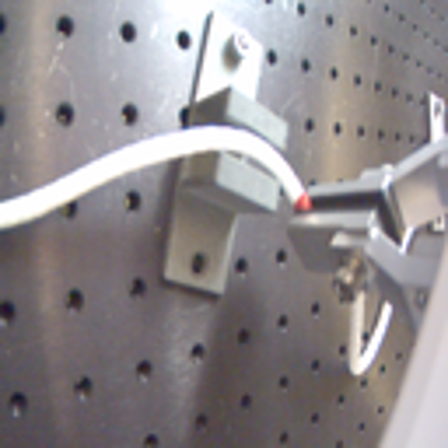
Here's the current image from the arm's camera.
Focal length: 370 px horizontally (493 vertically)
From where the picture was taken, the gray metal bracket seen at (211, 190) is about 13 cm away.
